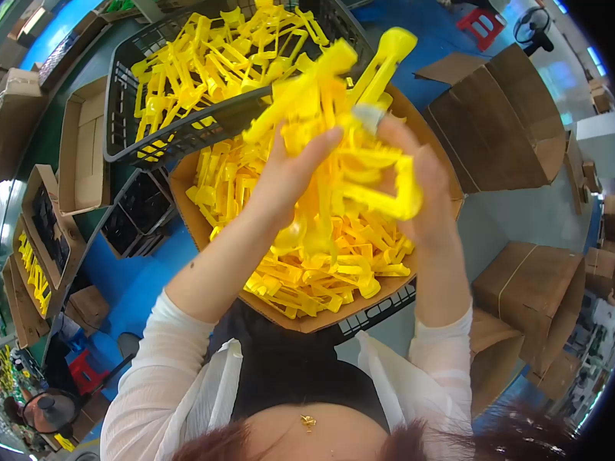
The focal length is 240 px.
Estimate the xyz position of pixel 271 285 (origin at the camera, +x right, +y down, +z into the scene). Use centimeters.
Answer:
(-8.3, 12.8, 53.4)

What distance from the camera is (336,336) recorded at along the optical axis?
637 mm

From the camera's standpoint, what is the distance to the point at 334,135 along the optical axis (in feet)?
0.66

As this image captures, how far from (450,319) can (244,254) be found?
0.951 ft

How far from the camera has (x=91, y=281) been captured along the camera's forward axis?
41.71 inches

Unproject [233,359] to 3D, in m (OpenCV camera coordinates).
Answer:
(-0.081, 0.147, 0.231)

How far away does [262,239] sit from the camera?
0.746ft

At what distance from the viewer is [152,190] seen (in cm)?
87.1

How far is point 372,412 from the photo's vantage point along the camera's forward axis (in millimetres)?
179

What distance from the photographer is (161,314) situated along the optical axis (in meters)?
0.23

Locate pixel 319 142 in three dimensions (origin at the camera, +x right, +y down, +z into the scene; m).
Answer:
(0.012, -0.078, 0.201)

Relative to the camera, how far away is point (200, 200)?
1.768 feet

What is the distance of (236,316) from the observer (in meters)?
0.52
